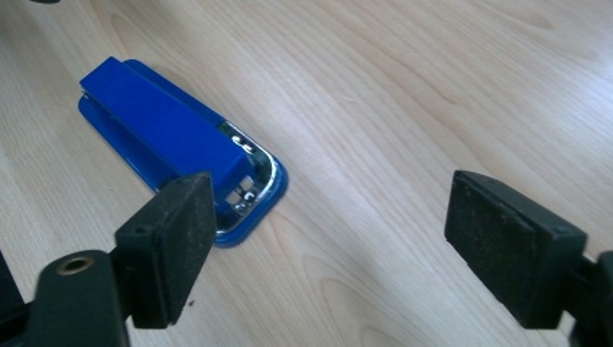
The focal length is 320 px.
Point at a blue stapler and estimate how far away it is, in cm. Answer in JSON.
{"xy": [172, 139], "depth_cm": 15.1}
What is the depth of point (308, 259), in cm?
16.4
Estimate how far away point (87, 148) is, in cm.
19.0
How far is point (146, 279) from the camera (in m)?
0.065
